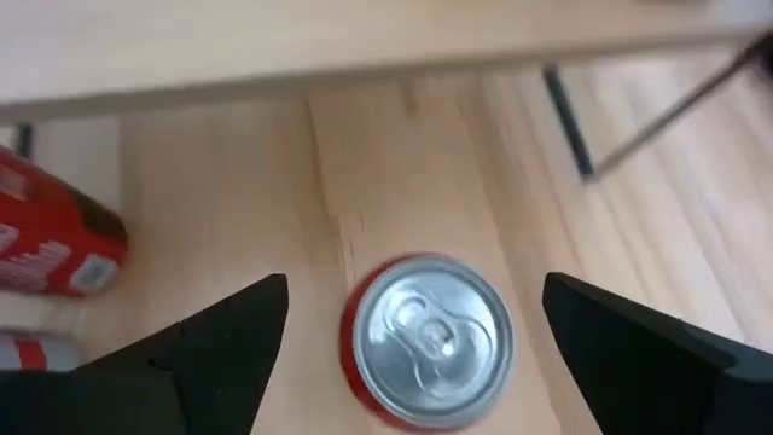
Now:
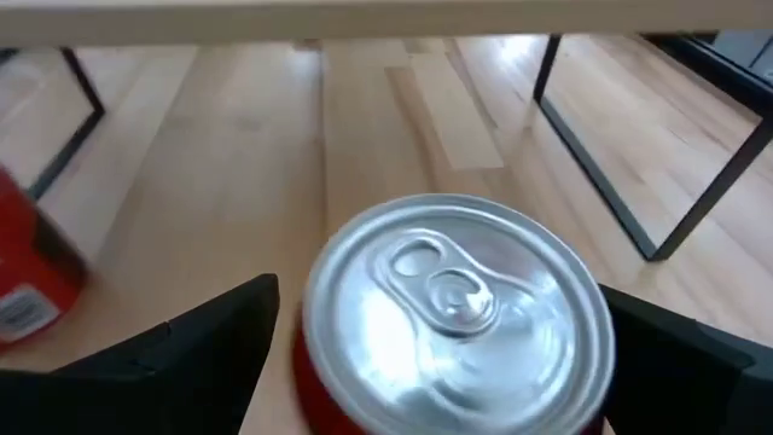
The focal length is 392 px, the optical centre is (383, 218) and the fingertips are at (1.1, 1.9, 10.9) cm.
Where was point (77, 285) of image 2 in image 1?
[122, 240]
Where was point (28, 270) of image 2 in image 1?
[90, 245]
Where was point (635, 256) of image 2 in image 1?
[576, 177]
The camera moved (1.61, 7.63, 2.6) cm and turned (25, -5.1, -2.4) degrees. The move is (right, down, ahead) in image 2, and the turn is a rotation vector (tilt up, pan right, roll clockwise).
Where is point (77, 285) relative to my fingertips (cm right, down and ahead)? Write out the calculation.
Same point in image 1: (122, 240)
Lens distortion: small
With the camera's turn undone = (122, 240) rotated by (-25, 5.1, 2.4) degrees = (138, 410)
Parallax in y = 410 − 285 = 125 px
Pixels from centre = 410 − 218 = 192 px
Depth = (focal length × move down − pixels from centre × move ahead) / parallax = (392 × 7.63 − 192 × 2.6) / 125 = (2990.96 − 499.2) / 125 = 2491.76 / 125 = 19.9 cm
Right of the camera ≈ -15.7 cm
Down from the camera ≈ 3.5 cm
Offset = (right, down, depth) − fingertips = (-15.7, 3.5, 19.9) − (1.1, 1.9, 10.9) = (-16.8, 1.6, 9.0) cm
Between the fingers? no
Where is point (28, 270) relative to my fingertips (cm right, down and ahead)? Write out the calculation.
Same point in image 1: (90, 245)
Lens distortion: small
With the camera's turn undone = (90, 245) rotated by (-25, 5.1, 2.4) degrees = (105, 413)
Parallax in y = 413 − 270 = 143 px
Pixels from centre = 413 − 218 = 195 px
Depth = (focal length × move down − pixels from centre × move ahead) / parallax = (392 × 7.63 − 195 × 2.6) / 143 = (2990.96 − 507) / 143 = 2483.96 / 143 = 17.4 cm
Right of the camera ≈ -16.0 cm
Down from the camera ≈ 2.3 cm
Offset = (right, down, depth) − fingertips = (-16.0, 2.3, 17.4) − (1.1, 1.9, 10.9) = (-17.1, 0.4, 6.5) cm
Between the fingers? no
